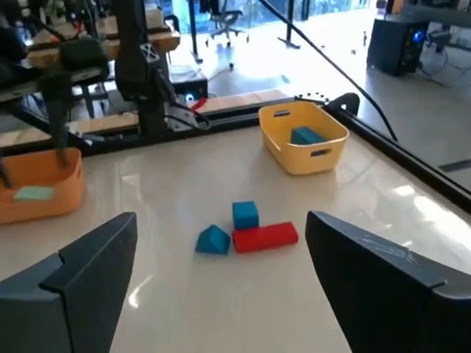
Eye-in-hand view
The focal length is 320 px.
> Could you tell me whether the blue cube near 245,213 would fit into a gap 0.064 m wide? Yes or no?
yes
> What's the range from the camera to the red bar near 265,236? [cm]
38.0 cm
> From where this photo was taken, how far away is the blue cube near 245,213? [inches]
15.4 in
